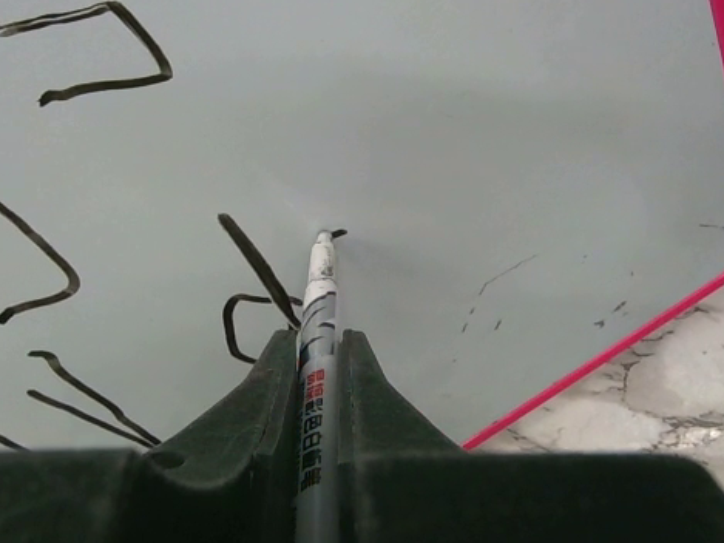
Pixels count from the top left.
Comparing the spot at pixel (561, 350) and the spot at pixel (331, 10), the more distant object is the spot at pixel (561, 350).
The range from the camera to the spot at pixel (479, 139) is nineteen centimetres.
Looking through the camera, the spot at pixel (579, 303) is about twenty-four centimetres away.
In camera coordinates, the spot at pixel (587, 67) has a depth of eighteen centimetres.
